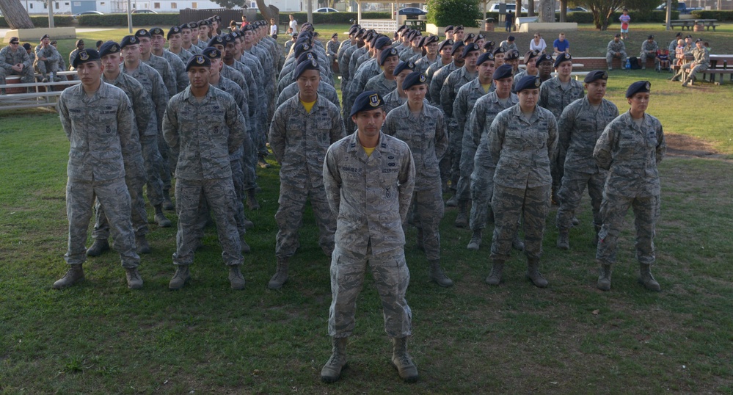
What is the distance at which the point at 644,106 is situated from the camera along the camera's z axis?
699 centimetres

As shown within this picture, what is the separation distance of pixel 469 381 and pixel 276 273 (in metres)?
2.67

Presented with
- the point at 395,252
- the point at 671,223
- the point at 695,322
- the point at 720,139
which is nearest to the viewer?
the point at 395,252

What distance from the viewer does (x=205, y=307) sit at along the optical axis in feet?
22.0

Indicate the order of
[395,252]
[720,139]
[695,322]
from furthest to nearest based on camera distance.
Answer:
[720,139] → [695,322] → [395,252]

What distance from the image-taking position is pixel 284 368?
18.2 ft

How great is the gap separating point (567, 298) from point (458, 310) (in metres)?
1.18

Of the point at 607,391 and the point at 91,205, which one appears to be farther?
the point at 91,205

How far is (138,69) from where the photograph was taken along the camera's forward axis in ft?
29.3

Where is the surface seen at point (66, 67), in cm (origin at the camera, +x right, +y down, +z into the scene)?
(-1111, -482, 2581)

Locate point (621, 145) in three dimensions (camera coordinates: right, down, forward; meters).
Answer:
(2.57, -0.52, 7.04)

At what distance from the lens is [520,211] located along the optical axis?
724 cm

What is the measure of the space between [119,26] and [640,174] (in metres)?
48.6

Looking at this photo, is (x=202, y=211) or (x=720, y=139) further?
(x=720, y=139)

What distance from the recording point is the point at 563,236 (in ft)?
28.1

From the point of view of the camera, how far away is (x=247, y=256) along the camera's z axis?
8.17 m

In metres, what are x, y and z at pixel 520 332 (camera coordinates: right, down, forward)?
(1.37, 1.20, 6.19)

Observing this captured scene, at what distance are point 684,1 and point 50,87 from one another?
70410 millimetres

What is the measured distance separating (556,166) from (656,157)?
2339 mm

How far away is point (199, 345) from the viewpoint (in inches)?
233

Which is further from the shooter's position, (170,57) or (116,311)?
(170,57)

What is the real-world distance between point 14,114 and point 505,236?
16692 mm

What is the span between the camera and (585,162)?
27.3ft
